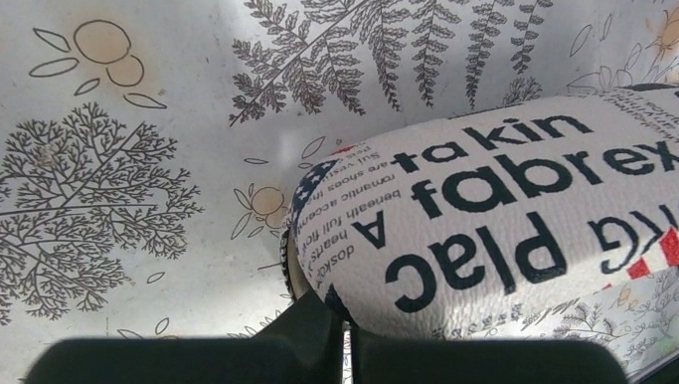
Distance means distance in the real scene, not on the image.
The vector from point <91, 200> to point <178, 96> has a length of 36 millimetres.
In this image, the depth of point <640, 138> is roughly 97 millimetres.
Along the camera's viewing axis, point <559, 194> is 83 millimetres out.
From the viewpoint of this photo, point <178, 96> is 112 millimetres away.
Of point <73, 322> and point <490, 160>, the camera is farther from point <73, 322>.
